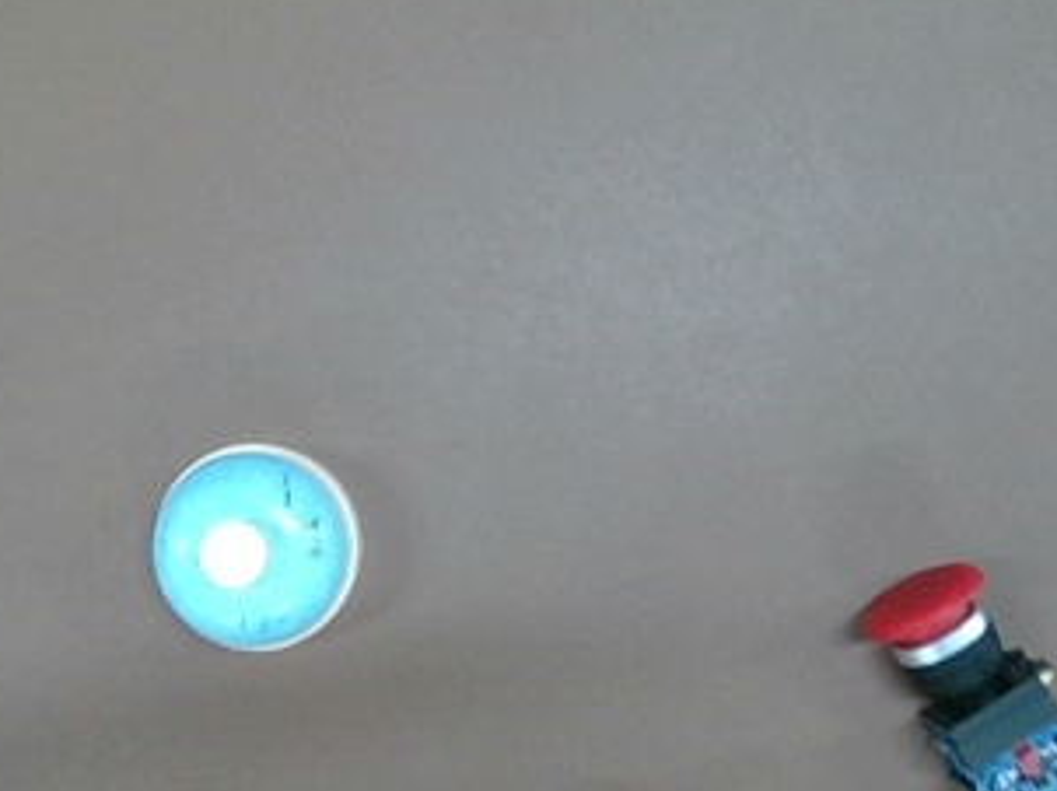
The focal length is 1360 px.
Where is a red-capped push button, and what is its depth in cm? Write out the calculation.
Pixel: (936, 596)
Endpoints: (868, 635), (981, 579)
Apparent size = √((981 - 868)² + (635 - 579)²) = 126 px
Actual size ≈ 3.6 cm
Distance = focal length · actual size / apparent size = 1360 · 3.6 / 126 = 38.9 cm
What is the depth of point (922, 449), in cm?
42.1
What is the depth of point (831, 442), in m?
0.422
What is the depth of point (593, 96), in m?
0.412
